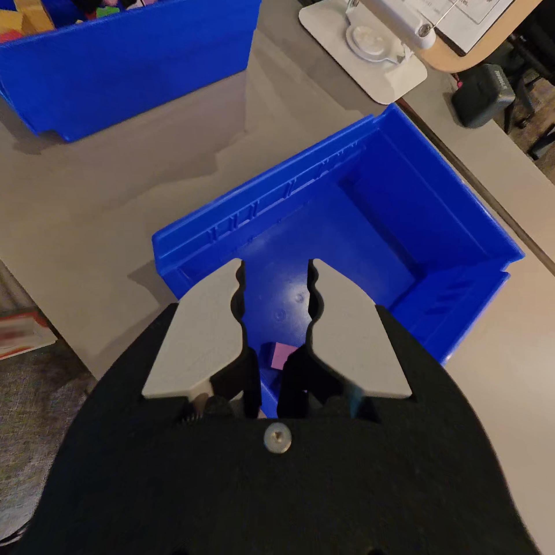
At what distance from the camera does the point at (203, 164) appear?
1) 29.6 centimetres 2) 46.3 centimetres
1)
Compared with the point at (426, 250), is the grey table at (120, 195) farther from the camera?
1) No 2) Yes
1)
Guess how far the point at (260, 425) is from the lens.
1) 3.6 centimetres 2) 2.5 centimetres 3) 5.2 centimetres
3)
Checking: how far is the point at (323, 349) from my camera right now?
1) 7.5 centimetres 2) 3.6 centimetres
1)
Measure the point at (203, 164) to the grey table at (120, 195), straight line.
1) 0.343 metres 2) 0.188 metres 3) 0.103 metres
3)
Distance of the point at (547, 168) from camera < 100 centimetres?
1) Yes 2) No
2)
